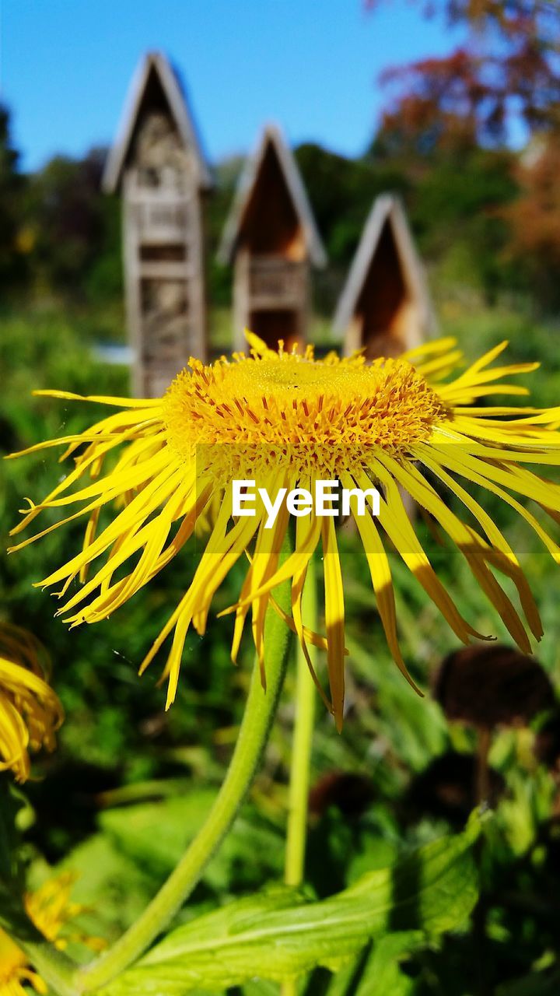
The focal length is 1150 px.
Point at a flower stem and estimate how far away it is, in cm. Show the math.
Pixel: (217, 813)
Endpoints: (89, 989), (289, 589)
Span in pixels = sqrt((289 - 89)^2 + (989 - 589)^2) = 447 px
Actual span: about 7.2 cm
Distance = focal length * actual span / span in pixels = 1150 * 7.2 / 447 = 18.5 cm
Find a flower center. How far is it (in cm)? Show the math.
Pixel: (298, 412)
Endpoints: (165, 413), (443, 408)
Span in pixels = sqrt((443 - 165)^2 + (413 - 408)^2) = 278 px
Actual span: about 4.6 cm
Distance = focal length * actual span / span in pixels = 1150 * 4.6 / 278 = 19.0 cm
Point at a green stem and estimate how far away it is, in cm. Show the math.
Pixel: (302, 742)
Endpoints: (293, 882), (311, 560)
Span in pixels = sqrt((311 - 293)^2 + (882 - 560)^2) = 323 px
Actual span: about 6.4 cm
Distance = focal length * actual span / span in pixels = 1150 * 6.4 / 323 = 22.8 cm
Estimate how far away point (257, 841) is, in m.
0.321
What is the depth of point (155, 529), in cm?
18.1
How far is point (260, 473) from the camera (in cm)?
18.1
